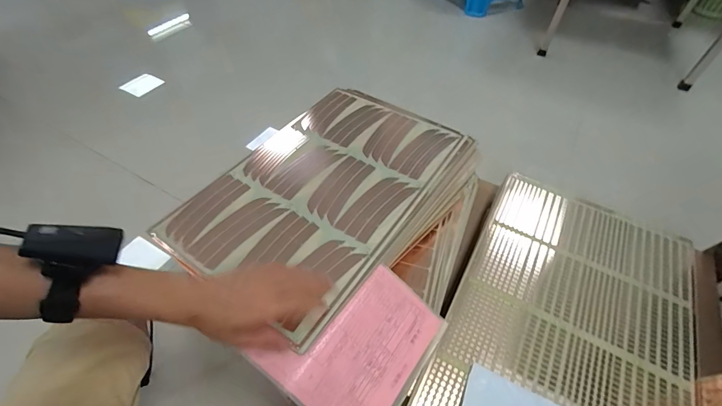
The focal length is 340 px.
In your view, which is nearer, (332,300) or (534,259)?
(332,300)

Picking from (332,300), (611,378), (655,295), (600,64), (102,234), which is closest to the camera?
(102,234)

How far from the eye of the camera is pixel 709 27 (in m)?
1.775

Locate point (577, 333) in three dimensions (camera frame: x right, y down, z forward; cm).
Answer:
(36.9, 22.3, 57.8)

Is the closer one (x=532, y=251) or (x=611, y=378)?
(x=611, y=378)

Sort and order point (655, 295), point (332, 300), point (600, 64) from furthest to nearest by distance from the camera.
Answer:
point (600, 64) → point (655, 295) → point (332, 300)

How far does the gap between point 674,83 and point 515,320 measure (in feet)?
5.115

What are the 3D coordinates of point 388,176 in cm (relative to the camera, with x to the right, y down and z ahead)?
(5.2, -5.0, 64.4)

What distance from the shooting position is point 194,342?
75.7cm

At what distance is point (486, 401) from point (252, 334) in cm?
36.6

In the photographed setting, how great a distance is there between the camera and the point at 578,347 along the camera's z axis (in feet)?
1.856

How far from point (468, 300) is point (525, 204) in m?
0.279

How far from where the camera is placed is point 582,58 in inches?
63.01

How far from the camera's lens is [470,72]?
6.797 feet

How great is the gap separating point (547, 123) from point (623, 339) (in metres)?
1.507

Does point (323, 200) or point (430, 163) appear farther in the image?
point (430, 163)

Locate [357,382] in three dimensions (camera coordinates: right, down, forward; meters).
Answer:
(-0.005, 0.241, 0.455)

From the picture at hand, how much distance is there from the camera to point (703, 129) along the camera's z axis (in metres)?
1.465

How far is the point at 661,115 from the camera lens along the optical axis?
154.1 centimetres

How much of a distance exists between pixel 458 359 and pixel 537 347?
14.1 centimetres

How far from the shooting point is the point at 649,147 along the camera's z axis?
1602mm

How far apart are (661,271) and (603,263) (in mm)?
103

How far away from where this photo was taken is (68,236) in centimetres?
30.2
